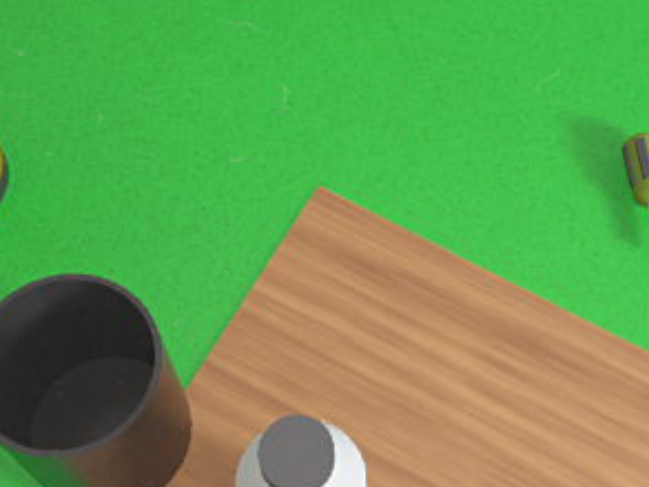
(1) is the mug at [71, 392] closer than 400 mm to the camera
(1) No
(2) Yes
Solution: 1
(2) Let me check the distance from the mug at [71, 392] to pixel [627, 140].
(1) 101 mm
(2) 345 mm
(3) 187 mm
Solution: 2
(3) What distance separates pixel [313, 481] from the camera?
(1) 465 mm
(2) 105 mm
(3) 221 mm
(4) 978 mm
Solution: 1
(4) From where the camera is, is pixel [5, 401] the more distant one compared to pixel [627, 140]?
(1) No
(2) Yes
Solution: 1
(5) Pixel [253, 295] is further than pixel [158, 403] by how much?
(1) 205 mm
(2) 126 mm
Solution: 2
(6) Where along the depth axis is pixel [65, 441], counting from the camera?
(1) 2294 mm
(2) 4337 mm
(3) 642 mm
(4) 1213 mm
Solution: 3
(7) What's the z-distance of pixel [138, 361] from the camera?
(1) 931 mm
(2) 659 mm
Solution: 2
